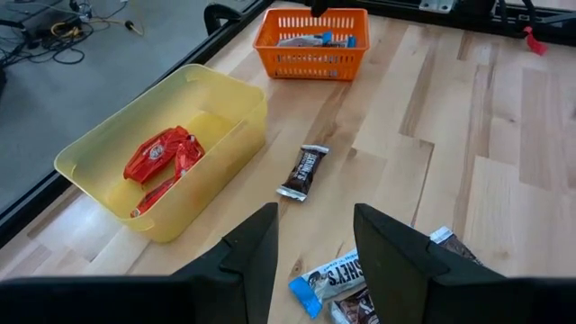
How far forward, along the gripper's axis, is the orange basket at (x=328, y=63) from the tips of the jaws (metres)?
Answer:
about 0.319 m
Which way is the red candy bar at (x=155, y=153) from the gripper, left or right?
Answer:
left
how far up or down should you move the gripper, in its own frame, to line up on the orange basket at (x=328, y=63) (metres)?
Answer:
up: 0.050 m
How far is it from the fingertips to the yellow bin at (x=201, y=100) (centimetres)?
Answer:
about 31.6 cm
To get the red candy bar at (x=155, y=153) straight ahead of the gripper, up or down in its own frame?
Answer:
down
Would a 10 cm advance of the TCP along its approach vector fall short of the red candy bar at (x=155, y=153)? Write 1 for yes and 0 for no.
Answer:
1
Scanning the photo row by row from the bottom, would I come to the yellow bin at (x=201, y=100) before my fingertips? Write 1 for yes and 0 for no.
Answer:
0
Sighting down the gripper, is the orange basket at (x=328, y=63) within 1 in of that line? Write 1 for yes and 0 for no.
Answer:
0
